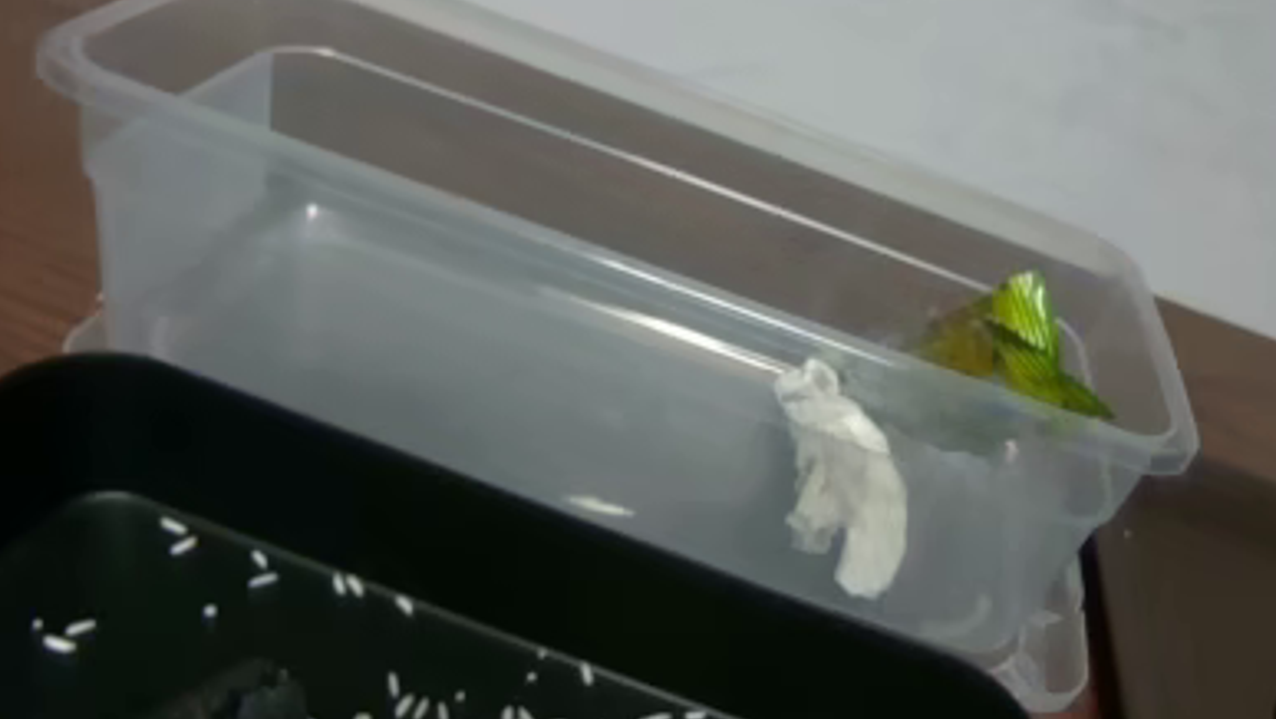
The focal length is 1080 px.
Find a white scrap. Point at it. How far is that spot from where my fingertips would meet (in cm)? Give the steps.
Where the fingertips would meet: at (780, 711), depth ~ 9.5 cm
White scrap: at (852, 489), depth ~ 29.7 cm
Forward = object depth - fingertip depth = 29.7 - 9.5 = 20.2 cm
Right of the fingertips ~ 1.8 cm
Down from the fingertips ~ 1.0 cm
Distance = sqrt(forward**2 + right**2 + down**2) = sqrt(20.2**2 + 1.8**2 + 1.0**2) = 20.3 cm
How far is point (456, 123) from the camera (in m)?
0.385
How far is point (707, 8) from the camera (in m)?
0.570
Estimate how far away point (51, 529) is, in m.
0.265
